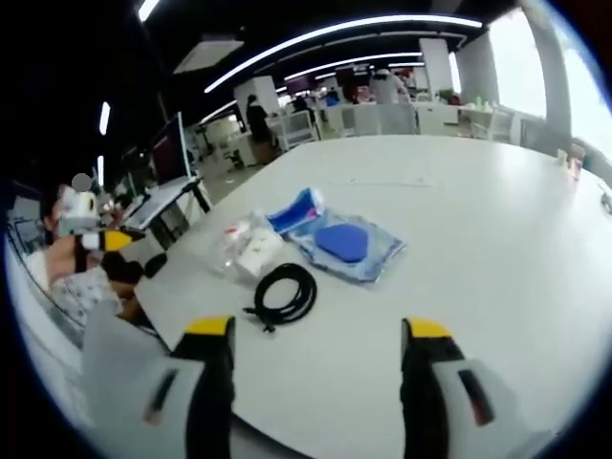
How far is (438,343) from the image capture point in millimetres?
70

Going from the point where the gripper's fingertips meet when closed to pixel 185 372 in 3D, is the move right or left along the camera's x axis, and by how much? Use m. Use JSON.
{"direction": "left", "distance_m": 0.061}

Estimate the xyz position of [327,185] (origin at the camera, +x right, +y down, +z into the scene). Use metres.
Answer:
(0.036, -0.137, 0.580)

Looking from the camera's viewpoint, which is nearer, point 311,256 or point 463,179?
point 311,256

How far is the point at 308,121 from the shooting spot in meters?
2.64

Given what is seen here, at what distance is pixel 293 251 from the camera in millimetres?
382

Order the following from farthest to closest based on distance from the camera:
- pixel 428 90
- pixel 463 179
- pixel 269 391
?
pixel 428 90
pixel 463 179
pixel 269 391

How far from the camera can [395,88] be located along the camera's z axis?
189.9 cm

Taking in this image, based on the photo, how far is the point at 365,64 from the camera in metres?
2.30

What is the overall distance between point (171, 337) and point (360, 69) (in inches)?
144.12

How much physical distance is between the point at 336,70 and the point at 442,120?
6.140 feet

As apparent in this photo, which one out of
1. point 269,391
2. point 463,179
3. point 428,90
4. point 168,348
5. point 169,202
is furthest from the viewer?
point 428,90

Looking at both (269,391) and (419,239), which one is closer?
(269,391)

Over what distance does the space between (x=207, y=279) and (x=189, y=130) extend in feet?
19.41

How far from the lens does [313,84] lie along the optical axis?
2.82 m

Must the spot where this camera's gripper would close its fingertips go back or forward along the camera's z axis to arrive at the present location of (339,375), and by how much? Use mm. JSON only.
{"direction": "forward", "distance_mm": 58}

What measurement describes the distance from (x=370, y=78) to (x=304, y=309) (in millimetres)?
2781

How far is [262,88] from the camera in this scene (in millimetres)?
4434

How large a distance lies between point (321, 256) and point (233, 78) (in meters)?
6.37

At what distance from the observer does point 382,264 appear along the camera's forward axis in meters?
0.28

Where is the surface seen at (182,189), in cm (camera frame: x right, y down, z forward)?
(-42.8, -13.7, 53.0)

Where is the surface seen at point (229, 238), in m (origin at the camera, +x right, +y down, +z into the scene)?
(-0.178, 0.013, 0.388)

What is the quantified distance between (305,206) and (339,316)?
0.24 metres

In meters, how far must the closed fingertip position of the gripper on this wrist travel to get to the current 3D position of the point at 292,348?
0.14

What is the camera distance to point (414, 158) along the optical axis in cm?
61.0

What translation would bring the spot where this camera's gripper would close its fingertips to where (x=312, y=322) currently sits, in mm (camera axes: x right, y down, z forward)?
(-15, 68, 126)

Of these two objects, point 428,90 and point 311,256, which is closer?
point 311,256
